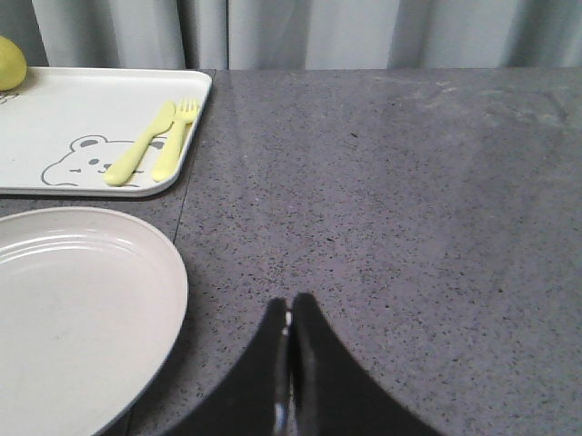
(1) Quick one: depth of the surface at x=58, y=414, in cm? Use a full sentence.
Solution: Relative to the camera, the surface at x=58, y=414 sits at a depth of 24.5 cm.
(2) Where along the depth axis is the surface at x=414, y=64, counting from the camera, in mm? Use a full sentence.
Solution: The range from the camera to the surface at x=414, y=64 is 694 mm.
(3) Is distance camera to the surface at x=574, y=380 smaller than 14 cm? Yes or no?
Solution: no
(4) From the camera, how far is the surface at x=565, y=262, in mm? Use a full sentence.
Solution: The surface at x=565, y=262 has a depth from the camera of 348 mm.
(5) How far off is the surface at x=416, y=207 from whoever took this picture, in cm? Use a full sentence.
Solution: From where the picture was taken, the surface at x=416, y=207 is about 40.0 cm away.
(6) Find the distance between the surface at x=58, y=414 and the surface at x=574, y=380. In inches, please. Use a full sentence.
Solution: The actual distance between the surface at x=58, y=414 and the surface at x=574, y=380 is close to 11.6 in.
